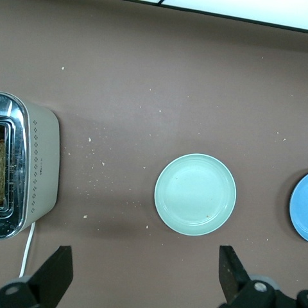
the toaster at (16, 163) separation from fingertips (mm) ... 335
